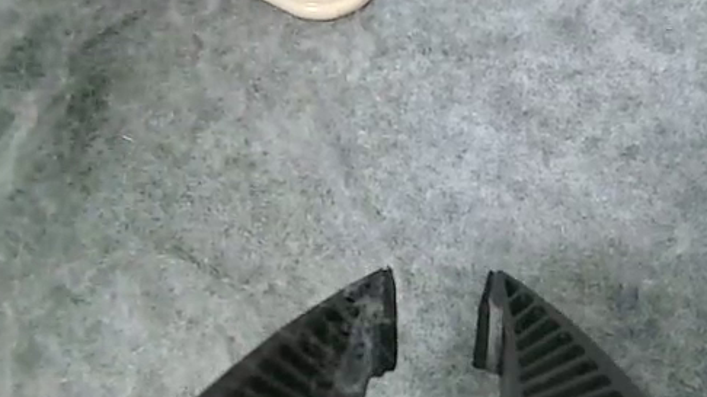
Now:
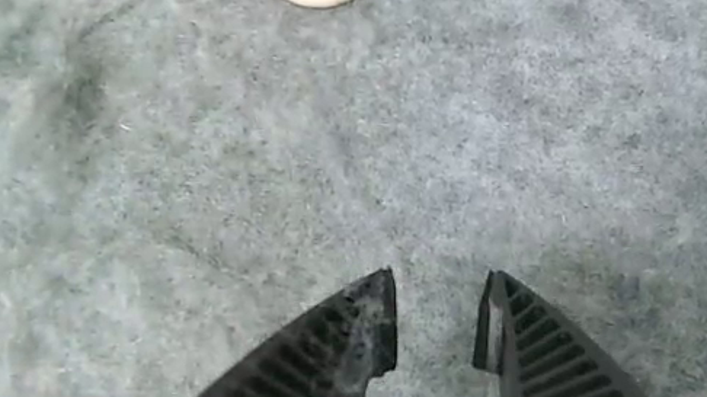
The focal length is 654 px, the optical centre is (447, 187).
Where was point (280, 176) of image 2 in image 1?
[281, 187]
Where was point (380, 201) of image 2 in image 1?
[380, 211]
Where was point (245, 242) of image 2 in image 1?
[246, 252]
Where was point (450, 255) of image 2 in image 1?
[449, 265]
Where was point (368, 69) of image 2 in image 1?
[369, 80]
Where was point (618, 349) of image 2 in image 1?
[618, 359]
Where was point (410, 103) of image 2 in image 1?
[411, 115]
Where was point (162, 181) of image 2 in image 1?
[164, 191]
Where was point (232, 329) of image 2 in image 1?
[232, 339]
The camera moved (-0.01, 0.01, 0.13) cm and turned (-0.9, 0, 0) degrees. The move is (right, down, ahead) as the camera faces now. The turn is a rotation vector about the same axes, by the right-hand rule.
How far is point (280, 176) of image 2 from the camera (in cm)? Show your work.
Same point in image 1: (281, 187)
Lens distortion: small
Without the rotation = (281, 187) rotated by (0.9, 0, 0) degrees = (281, 177)
Parallax in x = 281 - 280 = 1 px, too small to triangulate
Depth by eye ≈ 17.5 cm
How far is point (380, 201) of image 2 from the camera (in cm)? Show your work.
Same point in image 1: (380, 211)
Lens distortion: small
Without the rotation = (380, 211) rotated by (0.9, 0, 0) degrees = (380, 201)
Parallax in x = 380 - 380 = 0 px, too small to triangulate
Depth by eye ≈ 17.2 cm
